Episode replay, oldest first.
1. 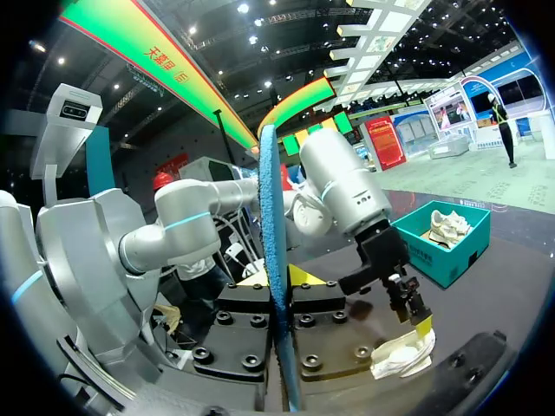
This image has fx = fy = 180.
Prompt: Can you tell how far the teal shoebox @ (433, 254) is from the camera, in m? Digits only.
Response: 0.40

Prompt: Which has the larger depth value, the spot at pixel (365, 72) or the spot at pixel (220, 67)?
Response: spot at pixel (365, 72)

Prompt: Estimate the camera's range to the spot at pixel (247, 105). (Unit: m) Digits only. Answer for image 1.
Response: 7.40

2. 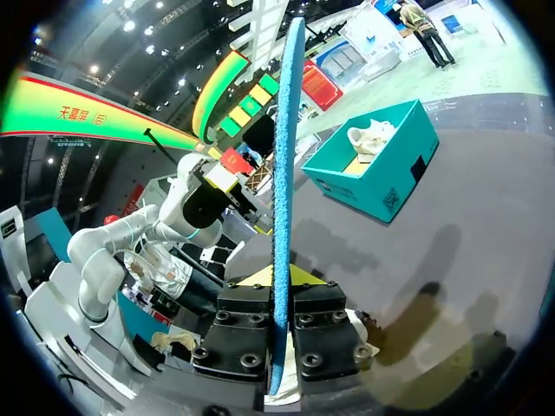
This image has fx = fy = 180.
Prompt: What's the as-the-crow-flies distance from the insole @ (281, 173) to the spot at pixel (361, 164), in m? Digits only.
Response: 0.63

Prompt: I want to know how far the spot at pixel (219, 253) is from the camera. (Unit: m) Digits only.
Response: 2.19

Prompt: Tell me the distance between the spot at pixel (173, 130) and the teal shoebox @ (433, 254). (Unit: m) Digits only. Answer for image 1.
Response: 8.68

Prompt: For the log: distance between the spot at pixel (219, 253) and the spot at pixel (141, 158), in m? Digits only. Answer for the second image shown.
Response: 6.38

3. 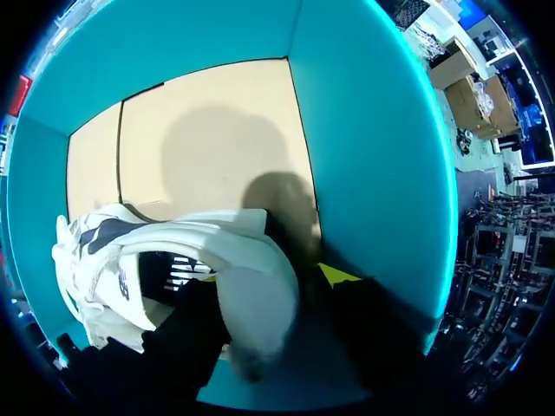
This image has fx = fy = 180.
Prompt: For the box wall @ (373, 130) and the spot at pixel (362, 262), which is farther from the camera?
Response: spot at pixel (362, 262)

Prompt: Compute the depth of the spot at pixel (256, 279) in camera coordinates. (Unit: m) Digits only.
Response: 0.07

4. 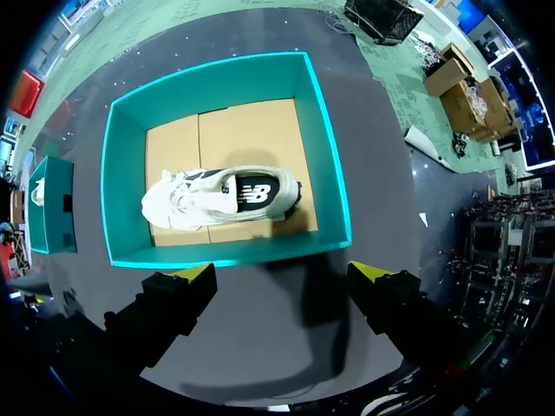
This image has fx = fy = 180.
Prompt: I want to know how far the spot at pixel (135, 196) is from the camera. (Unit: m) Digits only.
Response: 0.29

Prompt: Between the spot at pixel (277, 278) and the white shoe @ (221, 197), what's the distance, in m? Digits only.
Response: 0.20

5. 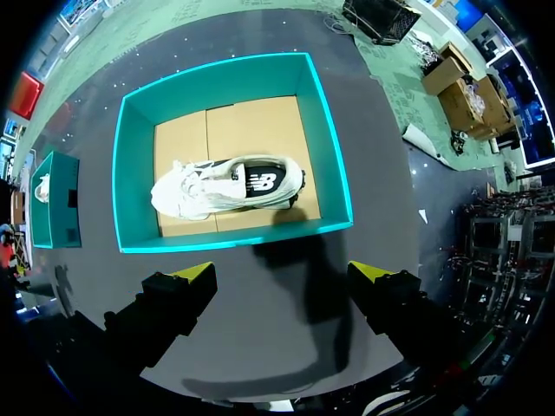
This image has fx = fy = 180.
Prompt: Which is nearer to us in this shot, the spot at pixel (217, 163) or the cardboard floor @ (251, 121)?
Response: spot at pixel (217, 163)

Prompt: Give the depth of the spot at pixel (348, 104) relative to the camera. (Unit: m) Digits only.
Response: 0.40

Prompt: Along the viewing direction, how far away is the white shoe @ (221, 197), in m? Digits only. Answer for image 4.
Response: 0.25

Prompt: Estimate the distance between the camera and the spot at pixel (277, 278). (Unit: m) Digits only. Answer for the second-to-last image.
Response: 0.34

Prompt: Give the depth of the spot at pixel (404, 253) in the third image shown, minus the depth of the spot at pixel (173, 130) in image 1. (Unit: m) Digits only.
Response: -6.57

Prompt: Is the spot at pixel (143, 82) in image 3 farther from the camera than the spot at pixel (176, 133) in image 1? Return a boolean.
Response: false

